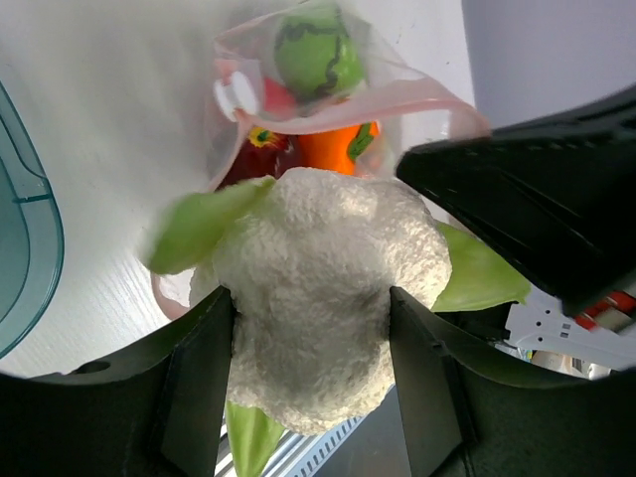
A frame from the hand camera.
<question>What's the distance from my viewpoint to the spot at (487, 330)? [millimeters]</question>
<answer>approximately 509 millimeters</answer>
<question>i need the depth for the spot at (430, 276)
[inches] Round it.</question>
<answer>approximately 6 inches</answer>
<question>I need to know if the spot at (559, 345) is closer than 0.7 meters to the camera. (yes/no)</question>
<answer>yes</answer>
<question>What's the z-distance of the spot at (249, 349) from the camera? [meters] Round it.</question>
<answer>approximately 0.14 meters</answer>
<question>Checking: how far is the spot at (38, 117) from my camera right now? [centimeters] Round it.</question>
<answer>approximately 27 centimeters</answer>
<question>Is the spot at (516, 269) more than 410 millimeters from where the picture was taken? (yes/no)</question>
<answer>no</answer>
